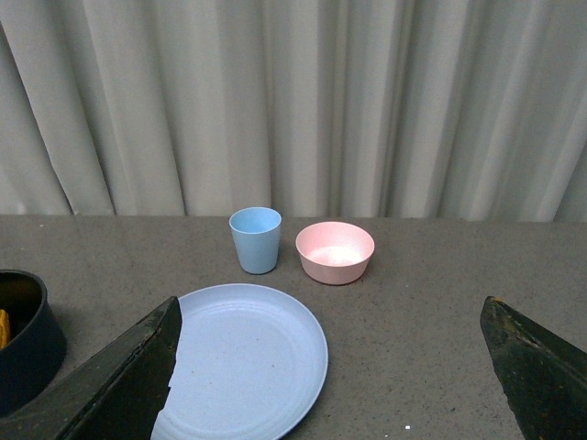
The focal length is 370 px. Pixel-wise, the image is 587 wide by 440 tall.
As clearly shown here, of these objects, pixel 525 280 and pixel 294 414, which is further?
pixel 525 280

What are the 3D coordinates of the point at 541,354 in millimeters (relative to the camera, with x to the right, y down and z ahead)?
(53, 28, 77)

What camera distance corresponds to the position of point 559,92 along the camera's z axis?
602mm

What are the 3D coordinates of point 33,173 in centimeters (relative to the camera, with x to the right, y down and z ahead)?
(-49.1, -9.6, 68.2)

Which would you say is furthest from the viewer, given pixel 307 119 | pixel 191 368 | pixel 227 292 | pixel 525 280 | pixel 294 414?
pixel 307 119

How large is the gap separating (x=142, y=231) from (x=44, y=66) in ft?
0.995

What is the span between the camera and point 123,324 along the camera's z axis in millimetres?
475

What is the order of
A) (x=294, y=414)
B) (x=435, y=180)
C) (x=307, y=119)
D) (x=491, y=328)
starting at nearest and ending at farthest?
(x=491, y=328), (x=294, y=414), (x=307, y=119), (x=435, y=180)

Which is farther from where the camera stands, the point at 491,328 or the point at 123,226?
the point at 123,226

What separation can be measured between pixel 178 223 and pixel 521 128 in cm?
64.7

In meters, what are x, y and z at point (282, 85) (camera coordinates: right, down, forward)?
(-0.020, -0.236, 0.619)

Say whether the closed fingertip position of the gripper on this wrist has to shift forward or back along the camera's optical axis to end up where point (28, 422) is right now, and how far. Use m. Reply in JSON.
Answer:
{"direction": "back", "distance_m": 0.043}

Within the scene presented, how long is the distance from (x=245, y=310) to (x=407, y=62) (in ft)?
1.577

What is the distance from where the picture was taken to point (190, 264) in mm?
589

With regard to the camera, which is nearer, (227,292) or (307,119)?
(227,292)

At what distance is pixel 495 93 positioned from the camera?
0.606 metres

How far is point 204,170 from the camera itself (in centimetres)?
68.2

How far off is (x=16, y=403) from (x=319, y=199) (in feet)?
1.755

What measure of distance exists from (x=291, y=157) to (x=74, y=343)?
0.445m

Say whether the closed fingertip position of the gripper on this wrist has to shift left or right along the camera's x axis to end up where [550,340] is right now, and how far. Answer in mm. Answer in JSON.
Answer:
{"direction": "right", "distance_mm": 49}

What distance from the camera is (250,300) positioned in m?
0.490

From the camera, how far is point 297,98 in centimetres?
61.6

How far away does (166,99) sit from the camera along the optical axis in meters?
0.622

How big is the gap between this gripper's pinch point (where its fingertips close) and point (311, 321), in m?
0.353

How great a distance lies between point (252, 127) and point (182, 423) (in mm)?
460

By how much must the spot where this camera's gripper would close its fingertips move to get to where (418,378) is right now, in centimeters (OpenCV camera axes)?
(13.0, 14.8, 30.2)

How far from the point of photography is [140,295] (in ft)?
1.721
